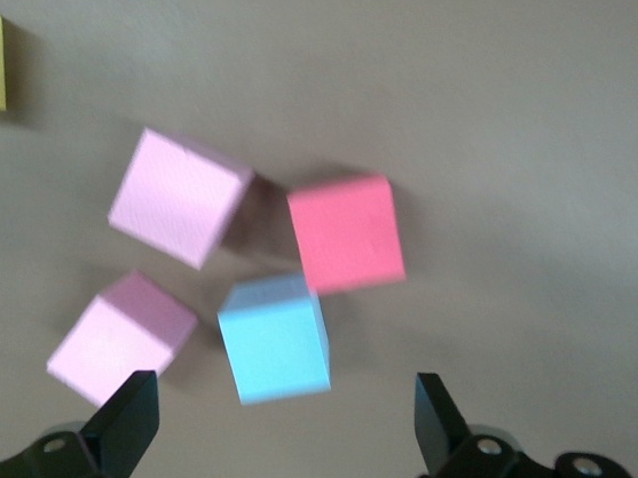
Between the surface at x=297, y=208 and the surface at x=7, y=137, the one more in the foreground is the surface at x=297, y=208.
In this image, the depth of the surface at x=113, y=185 is roughly 320 millimetres.
Comparing the surface at x=174, y=186 and the surface at x=363, y=148, the more distant object is the surface at x=363, y=148.
The range from the camera to the surface at x=433, y=162 is 313 millimetres.
The surface at x=507, y=308 is at a depth of 337 millimetres.
The surface at x=174, y=186 lies at a distance from the surface at x=363, y=148 of about 132 millimetres.
The straight-line distance between the surface at x=297, y=208 and the surface at x=507, y=308 is 187 millimetres.
